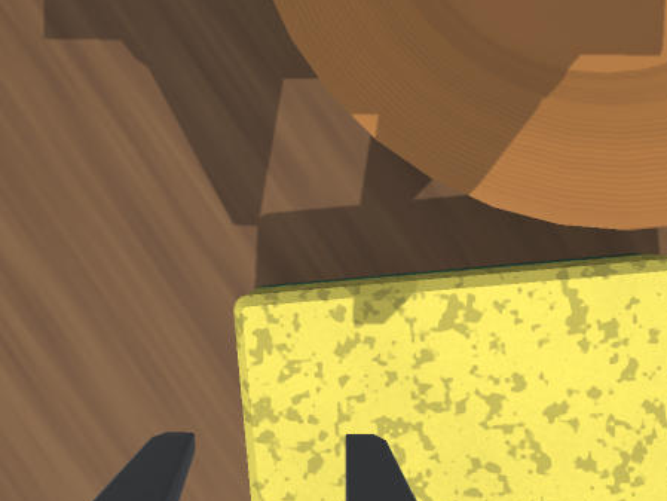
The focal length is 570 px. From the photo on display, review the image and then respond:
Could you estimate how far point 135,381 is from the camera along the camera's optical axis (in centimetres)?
13.2

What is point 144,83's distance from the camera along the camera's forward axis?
0.13m

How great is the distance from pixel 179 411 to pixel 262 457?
0.111 ft

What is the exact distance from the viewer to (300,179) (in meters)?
0.13

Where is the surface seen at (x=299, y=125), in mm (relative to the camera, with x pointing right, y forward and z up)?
(-8, 129, 29)

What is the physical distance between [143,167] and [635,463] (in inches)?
4.66

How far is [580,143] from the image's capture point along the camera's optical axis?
4.58 inches

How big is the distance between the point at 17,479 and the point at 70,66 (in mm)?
98

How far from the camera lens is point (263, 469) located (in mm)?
107

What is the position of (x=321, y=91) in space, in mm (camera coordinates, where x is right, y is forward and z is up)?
(-3, 129, 36)

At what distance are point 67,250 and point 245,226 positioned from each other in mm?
42

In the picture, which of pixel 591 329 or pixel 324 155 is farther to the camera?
pixel 324 155

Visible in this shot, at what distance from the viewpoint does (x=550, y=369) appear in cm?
10.5

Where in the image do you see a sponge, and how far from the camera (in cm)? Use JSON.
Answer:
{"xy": [487, 394], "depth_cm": 10.5}

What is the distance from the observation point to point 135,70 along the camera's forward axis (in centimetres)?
13.0

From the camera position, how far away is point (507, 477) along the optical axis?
105 millimetres

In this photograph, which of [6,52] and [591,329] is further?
[6,52]
